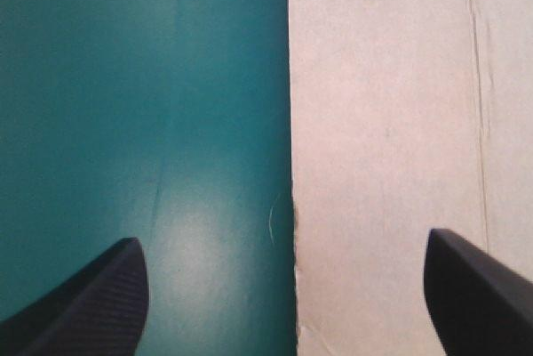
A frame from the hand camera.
| sideways and up-down end effector shift to the teal-green cover at pixel (145,104) | Left 0.082m, up 0.003m. |
| the teal-green cover at pixel (145,104) along-axis offset from the jaw tips | 0.157m. |
